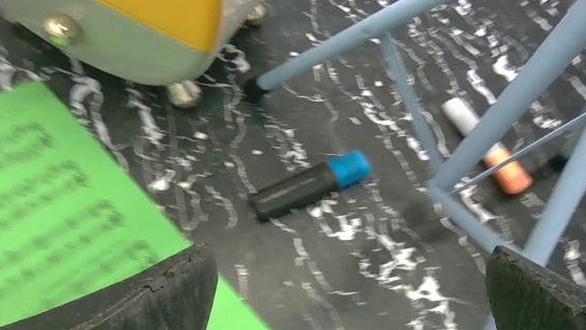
the blue-capped marker aperture needed ... 28 mm
estimated depth of the green sheet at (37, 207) ... 318 mm
distance the blue-capped marker at (338, 173) to the green sheet at (37, 207) ... 224 mm
the blue-capped marker tip-to-tip length ... 107 mm
viewer distance to the blue-capped marker ... 385 mm
